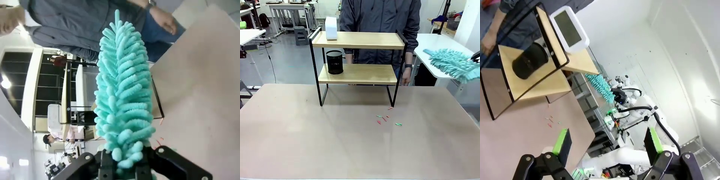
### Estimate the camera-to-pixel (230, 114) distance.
0.25 m

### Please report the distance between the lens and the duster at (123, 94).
0.12 m

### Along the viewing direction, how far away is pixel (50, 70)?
5.77 m

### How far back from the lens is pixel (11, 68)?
4.61 m

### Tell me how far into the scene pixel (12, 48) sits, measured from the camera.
4.61 m

